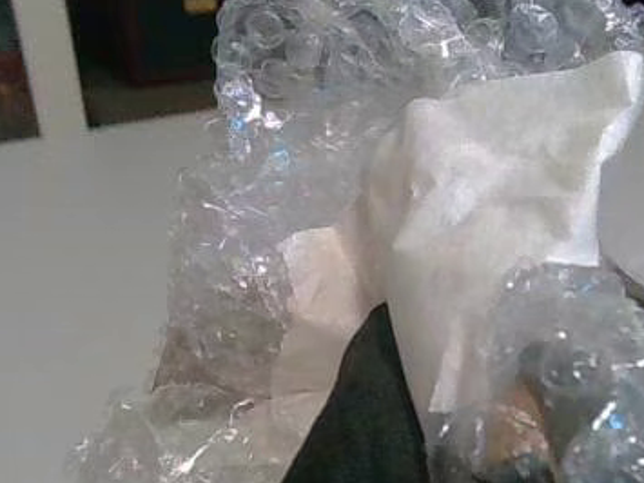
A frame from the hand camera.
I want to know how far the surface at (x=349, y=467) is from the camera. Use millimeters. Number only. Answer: 61
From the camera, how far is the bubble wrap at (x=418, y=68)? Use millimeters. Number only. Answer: 116
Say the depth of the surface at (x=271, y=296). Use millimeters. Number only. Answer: 123
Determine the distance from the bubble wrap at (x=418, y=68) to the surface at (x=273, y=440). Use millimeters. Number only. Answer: 62
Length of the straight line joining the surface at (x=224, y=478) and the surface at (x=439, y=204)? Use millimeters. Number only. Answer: 57
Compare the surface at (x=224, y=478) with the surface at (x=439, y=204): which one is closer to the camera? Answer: surface at (x=439, y=204)
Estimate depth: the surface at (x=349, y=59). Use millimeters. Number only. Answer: 123
